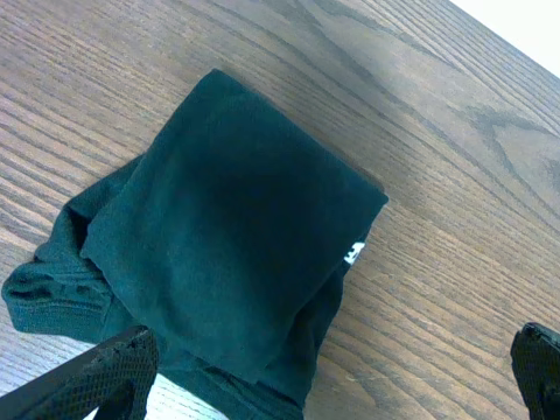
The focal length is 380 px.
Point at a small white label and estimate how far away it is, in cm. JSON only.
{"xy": [358, 245], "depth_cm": 26.7}
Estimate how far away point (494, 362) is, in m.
0.302
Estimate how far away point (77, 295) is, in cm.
21.4
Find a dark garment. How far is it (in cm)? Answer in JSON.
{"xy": [197, 246], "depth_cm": 21.9}
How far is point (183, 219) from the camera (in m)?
0.218
